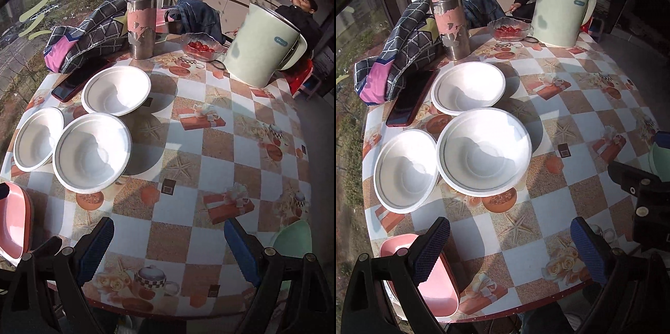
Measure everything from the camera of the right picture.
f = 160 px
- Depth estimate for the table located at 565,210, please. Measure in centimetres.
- 22.0 cm.
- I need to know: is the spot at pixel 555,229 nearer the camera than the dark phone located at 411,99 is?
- Yes.
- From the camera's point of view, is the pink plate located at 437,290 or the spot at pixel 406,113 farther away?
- The spot at pixel 406,113.
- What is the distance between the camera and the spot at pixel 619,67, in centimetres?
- 33.6 cm.
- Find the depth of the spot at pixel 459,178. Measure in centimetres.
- 20.1 cm.
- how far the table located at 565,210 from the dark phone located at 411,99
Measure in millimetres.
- 360 mm.
